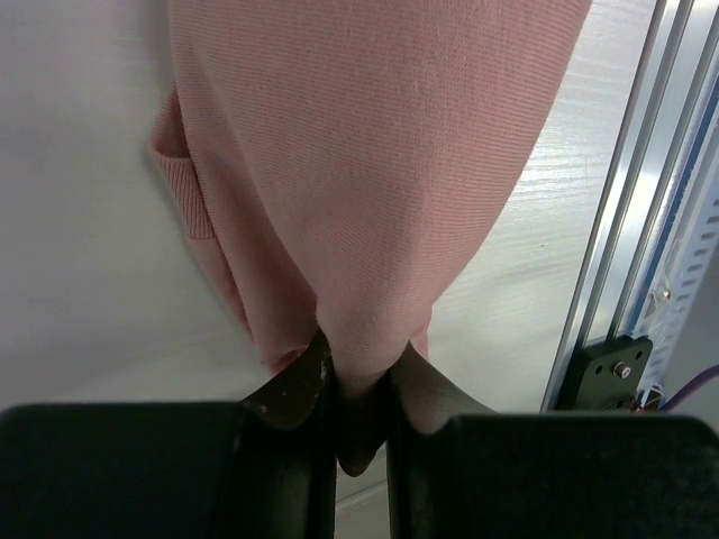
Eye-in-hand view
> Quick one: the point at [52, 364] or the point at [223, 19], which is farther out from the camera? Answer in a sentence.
I'd go with the point at [52, 364].
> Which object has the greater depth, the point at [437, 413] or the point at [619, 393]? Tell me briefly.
The point at [619, 393], by depth.
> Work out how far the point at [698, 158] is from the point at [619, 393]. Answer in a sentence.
That's roughly 6.1 inches.
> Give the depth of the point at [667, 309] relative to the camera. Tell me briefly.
Somewhere near 11.6 inches.
